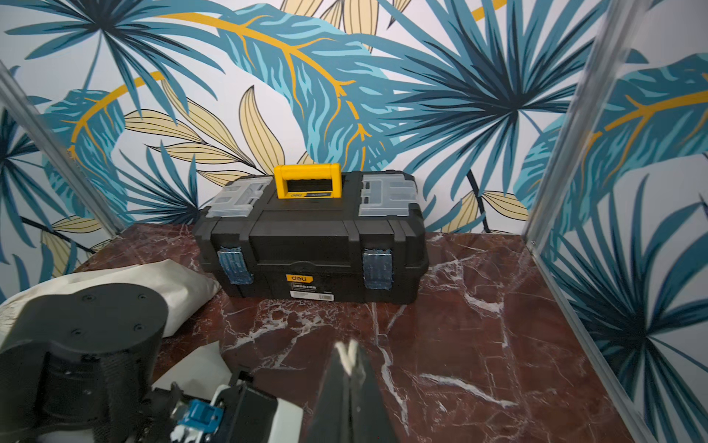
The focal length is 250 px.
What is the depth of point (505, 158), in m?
0.535
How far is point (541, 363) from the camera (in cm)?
38.4
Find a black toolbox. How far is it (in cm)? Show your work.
Location: (313, 245)
Edges: (195, 226), (424, 236)
Span in pixels = √((424 − 195)² + (236 − 226)²) = 229 px
True span ≈ 39.1 cm
Distance = focal length × true span ÷ span in pixels = 250 × 39.1 ÷ 229 = 42.7 cm
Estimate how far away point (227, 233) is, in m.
0.423
